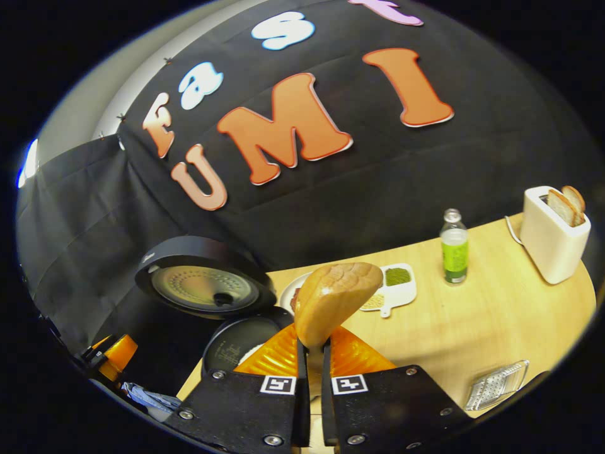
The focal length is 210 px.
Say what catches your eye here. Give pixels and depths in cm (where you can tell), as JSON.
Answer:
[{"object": "table", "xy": [492, 316]}, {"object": "wooden spoon", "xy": [338, 299], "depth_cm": 8.3}, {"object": "metal mesh holder", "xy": [496, 384]}, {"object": "open rice cooker", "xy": [205, 290], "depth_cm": 32.5}, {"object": "plate", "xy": [288, 294], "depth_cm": 62.8}, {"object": "green bottle", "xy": [454, 250], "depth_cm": 31.3}]

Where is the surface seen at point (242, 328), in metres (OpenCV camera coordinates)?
(-0.131, 0.245, 0.370)

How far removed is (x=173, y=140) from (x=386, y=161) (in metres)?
0.824

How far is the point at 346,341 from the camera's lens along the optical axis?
100 millimetres

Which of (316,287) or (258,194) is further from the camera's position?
(258,194)

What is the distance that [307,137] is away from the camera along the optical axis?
533 millimetres

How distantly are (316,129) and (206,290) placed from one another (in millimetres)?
529

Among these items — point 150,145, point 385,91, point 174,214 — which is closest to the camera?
point 385,91

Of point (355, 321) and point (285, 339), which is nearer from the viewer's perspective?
point (285, 339)

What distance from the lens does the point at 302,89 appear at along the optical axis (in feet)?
1.467

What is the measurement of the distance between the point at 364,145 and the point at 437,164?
8.70 inches

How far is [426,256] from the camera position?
1.633 feet

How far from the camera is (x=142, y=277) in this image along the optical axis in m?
0.237

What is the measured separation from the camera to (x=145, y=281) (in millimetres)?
245

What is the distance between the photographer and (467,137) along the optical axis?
367 mm

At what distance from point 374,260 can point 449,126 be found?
52.9cm

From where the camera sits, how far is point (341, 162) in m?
0.549

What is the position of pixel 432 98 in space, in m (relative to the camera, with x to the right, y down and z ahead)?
(0.341, -0.398, 0.350)
